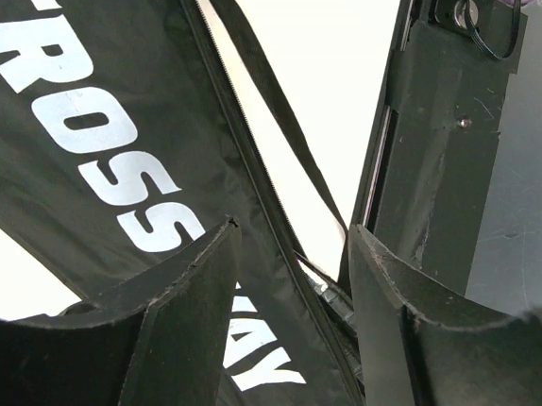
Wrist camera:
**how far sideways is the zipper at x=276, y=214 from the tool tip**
left by 1.9 centimeters

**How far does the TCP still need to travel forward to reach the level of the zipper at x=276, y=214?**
9.9 centimeters

